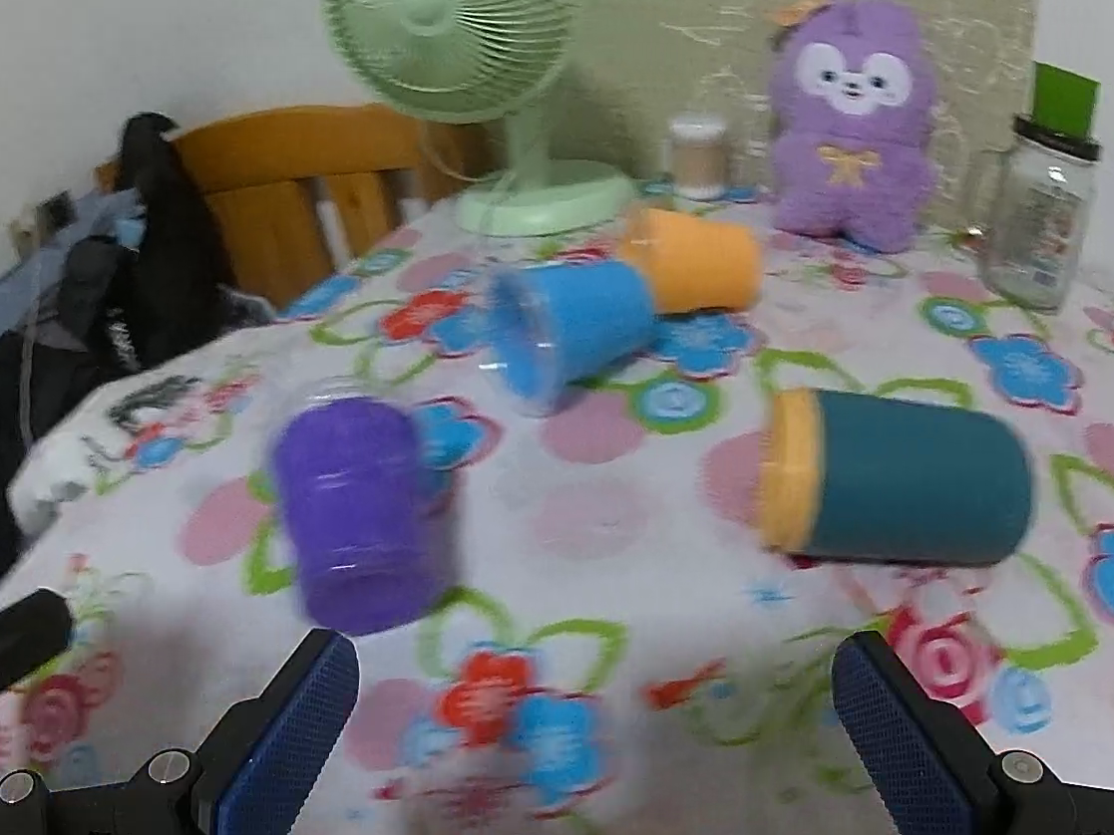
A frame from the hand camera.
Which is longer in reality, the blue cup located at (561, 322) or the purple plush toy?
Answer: purple plush toy
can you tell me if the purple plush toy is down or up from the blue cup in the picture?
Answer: up
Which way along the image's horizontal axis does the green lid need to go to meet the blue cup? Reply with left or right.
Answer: left
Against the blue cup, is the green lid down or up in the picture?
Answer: up
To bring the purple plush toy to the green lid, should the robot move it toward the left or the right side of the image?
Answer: right
